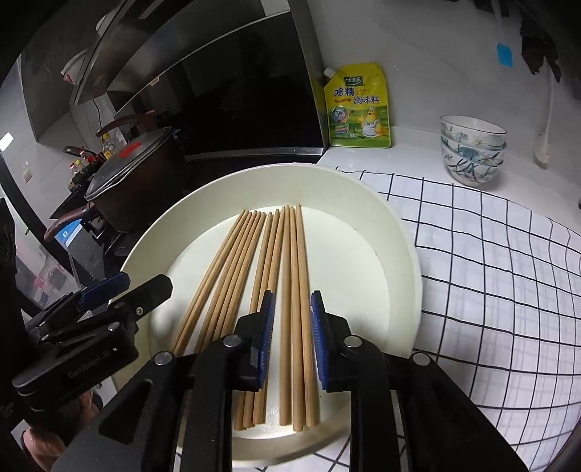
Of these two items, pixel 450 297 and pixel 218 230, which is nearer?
pixel 450 297

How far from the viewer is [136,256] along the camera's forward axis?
0.22 meters

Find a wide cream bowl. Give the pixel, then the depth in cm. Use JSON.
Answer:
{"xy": [399, 254], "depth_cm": 15.7}

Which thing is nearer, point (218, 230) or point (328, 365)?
point (328, 365)

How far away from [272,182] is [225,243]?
9.5cm

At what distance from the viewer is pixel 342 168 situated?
356 mm

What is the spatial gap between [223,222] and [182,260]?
0.08m

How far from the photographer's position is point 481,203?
225 millimetres

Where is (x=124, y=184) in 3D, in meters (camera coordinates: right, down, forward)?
(-0.231, -0.087, 0.235)

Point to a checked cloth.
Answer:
(490, 272)

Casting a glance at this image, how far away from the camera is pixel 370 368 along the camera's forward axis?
62mm

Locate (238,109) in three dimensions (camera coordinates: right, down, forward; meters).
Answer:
(-0.119, -0.309, 0.420)

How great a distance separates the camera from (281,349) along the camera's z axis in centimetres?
16.9

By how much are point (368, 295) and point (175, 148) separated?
0.35 m

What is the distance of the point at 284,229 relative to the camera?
0.26 m

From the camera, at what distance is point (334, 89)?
14.00 inches

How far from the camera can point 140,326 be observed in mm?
202

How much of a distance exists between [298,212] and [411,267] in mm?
164

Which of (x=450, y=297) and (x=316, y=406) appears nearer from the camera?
(x=316, y=406)
